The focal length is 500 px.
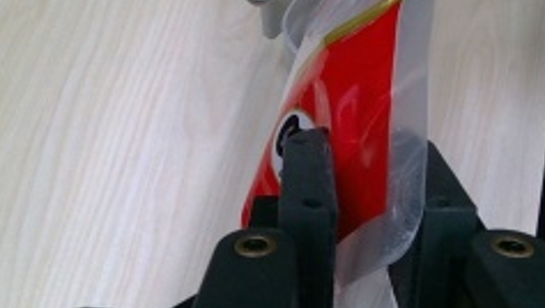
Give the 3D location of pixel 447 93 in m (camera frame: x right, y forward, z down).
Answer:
(0.133, 0.370, -0.046)

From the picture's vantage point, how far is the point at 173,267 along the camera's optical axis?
349 millimetres

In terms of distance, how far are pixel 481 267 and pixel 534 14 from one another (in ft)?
1.26

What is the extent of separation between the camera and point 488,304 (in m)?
0.07

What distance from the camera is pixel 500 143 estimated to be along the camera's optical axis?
1.158 ft

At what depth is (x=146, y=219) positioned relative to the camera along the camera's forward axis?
14.29 inches

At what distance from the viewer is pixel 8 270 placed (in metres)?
0.36

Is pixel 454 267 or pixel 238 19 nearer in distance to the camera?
pixel 454 267

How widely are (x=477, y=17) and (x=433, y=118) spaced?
96 mm

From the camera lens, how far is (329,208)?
0.274 feet

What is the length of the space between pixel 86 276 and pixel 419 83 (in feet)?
1.04

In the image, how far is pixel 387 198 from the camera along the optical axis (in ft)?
0.30

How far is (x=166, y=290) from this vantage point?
1.132ft

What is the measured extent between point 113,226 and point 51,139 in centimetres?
8.6

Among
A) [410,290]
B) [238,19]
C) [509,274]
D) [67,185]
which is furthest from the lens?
[238,19]

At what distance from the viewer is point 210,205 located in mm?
361

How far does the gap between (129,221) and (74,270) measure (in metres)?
0.05

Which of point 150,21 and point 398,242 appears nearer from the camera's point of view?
point 398,242

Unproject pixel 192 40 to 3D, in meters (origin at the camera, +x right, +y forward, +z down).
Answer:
(-0.062, 0.407, -0.090)

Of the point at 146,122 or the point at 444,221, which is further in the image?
the point at 146,122

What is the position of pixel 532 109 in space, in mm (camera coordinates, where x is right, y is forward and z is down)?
(196, 359, -34)

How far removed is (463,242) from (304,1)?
0.23 metres

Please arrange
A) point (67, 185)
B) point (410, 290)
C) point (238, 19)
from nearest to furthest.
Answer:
point (410, 290) → point (67, 185) → point (238, 19)
